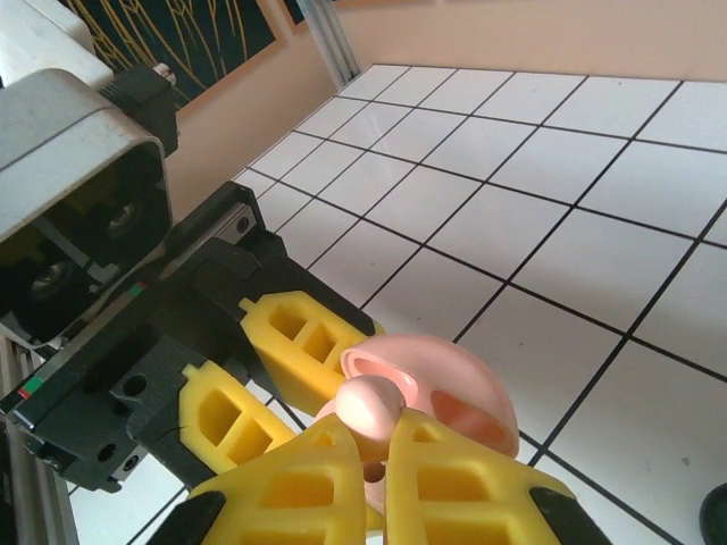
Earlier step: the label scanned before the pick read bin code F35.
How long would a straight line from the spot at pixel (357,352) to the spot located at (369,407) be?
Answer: 3.1 cm
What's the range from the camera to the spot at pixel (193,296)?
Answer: 13.5 cm
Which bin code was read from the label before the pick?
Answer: The bin code read from the label was F35.
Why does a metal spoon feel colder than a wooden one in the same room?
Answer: Metal conducts heat away from your hand faster than wood does.
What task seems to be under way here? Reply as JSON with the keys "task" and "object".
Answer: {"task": "gripping or handing over an object between two grippers", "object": "smooth pink item"}
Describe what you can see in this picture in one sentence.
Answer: Two robot grippers with yellow fingers meet around a smooth pink object above a white surface marked with a grid of black lines.
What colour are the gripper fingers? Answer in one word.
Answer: Yellow
